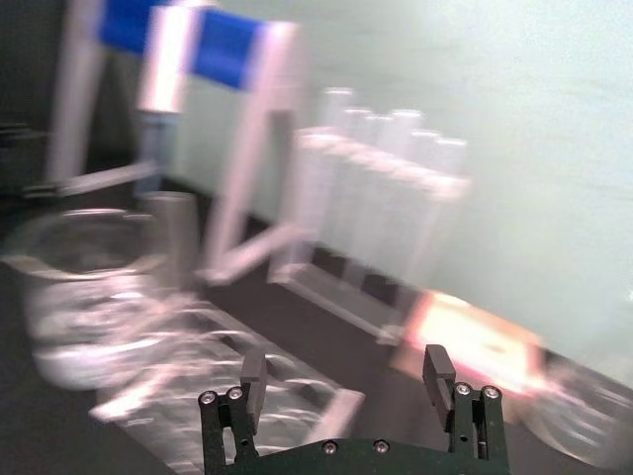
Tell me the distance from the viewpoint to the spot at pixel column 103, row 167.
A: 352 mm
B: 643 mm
B

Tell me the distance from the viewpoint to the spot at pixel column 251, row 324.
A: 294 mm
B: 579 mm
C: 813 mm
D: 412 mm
D

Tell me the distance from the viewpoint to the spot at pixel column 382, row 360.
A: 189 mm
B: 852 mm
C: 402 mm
C

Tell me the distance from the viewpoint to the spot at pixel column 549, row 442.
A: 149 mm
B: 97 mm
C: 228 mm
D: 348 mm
D

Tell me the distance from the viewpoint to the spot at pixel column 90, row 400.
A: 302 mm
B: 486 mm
A

